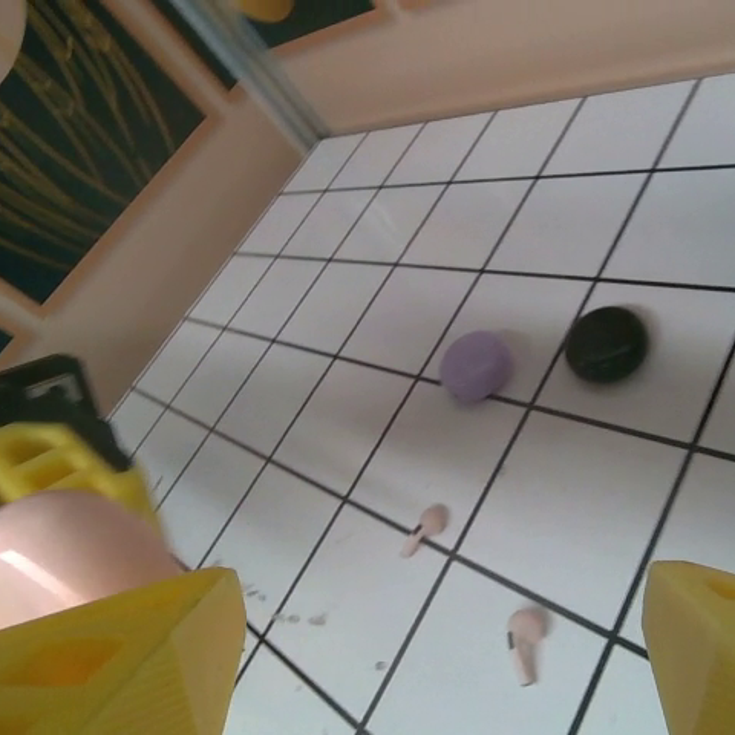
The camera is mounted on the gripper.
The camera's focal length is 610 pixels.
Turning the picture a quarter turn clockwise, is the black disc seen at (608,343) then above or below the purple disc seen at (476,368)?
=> below
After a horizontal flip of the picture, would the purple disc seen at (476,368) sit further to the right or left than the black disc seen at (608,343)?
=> right
